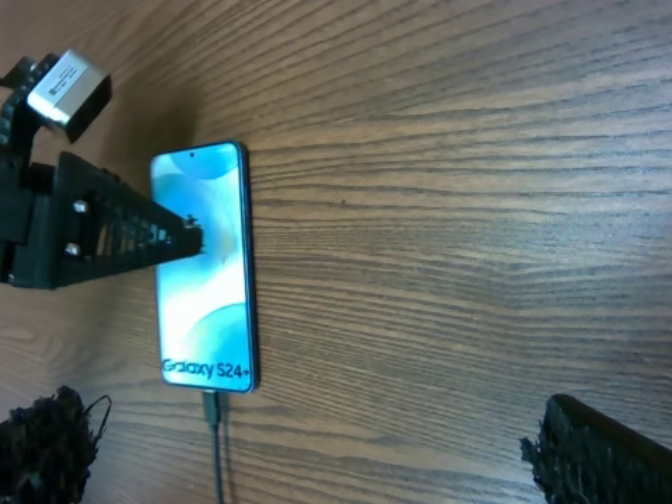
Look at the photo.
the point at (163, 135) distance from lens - 33 cm
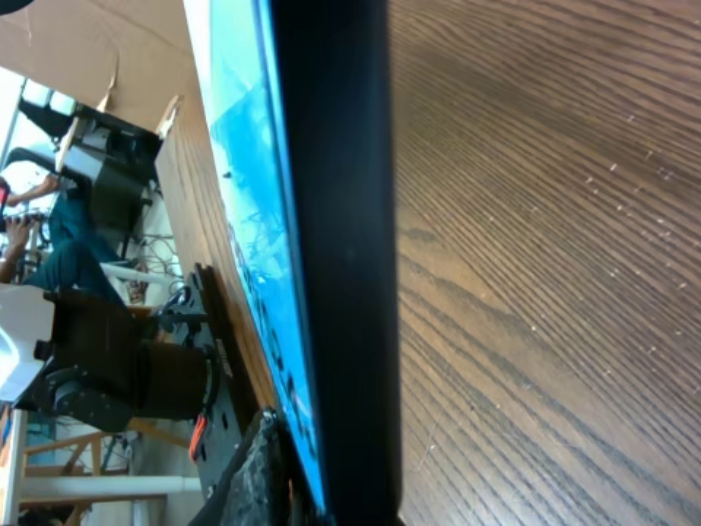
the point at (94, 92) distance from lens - 73 cm
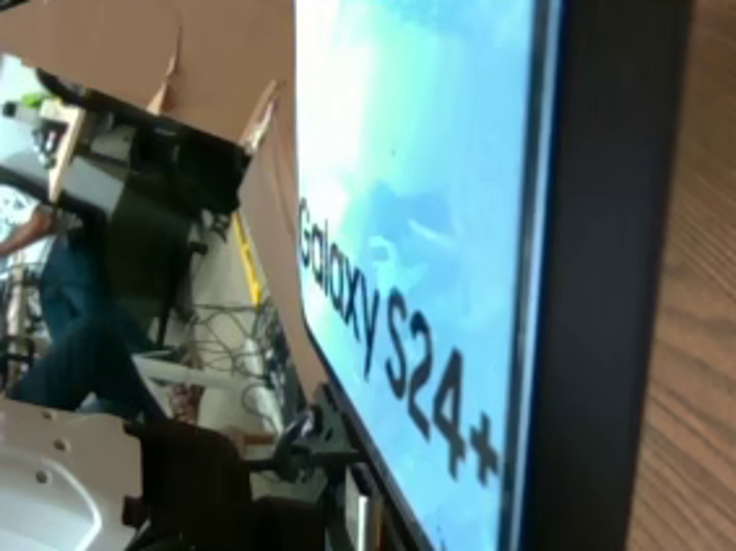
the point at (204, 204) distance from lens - 372 cm
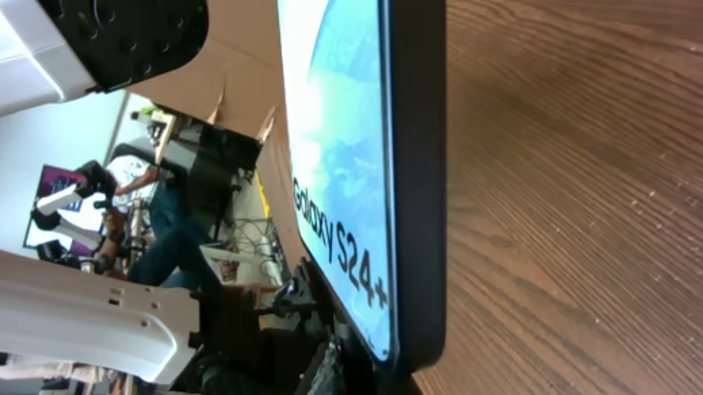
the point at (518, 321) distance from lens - 30 cm
